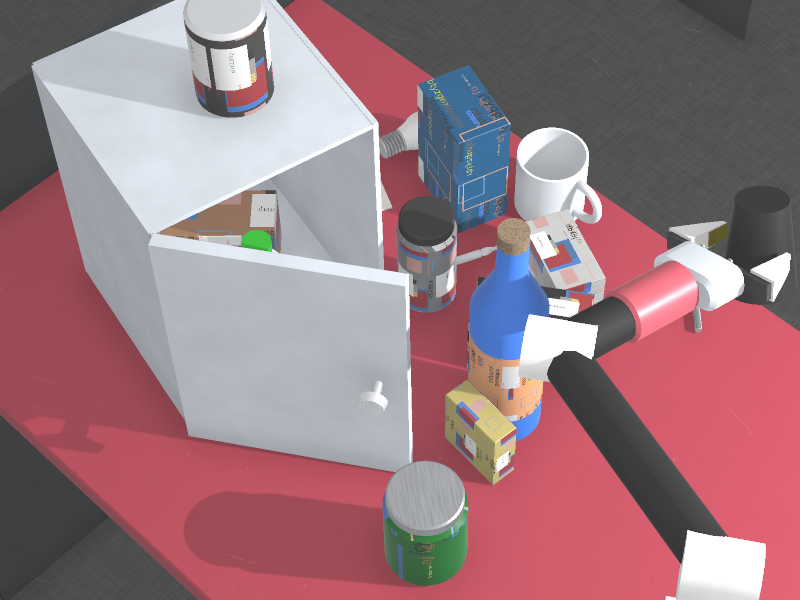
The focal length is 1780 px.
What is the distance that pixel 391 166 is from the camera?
2.042 m

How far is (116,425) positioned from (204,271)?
322mm

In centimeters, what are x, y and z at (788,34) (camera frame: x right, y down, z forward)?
(69.2, -47.3, 316.8)

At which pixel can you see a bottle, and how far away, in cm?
(505, 329), 166.6 cm

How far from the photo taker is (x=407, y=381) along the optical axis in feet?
5.445

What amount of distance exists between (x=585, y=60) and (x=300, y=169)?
52.50 inches

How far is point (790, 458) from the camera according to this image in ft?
5.919

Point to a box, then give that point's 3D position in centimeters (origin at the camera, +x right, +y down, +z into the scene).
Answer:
(480, 432), at (7.9, 13.0, 174.0)

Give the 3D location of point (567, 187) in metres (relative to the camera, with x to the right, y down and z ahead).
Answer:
(0.182, -0.122, 1.931)

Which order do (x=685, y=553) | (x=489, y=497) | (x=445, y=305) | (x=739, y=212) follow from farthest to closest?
(x=445, y=305) > (x=489, y=497) > (x=739, y=212) > (x=685, y=553)

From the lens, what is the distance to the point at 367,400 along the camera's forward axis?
164.8cm

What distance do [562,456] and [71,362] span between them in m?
0.529

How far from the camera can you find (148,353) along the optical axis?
185.2 centimetres

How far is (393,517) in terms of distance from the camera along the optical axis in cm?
164.8

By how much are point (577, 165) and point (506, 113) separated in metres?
1.093

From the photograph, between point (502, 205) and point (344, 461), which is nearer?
point (344, 461)

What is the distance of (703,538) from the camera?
1338 millimetres

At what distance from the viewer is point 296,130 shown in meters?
1.647

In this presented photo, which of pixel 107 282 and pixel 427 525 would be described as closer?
pixel 427 525
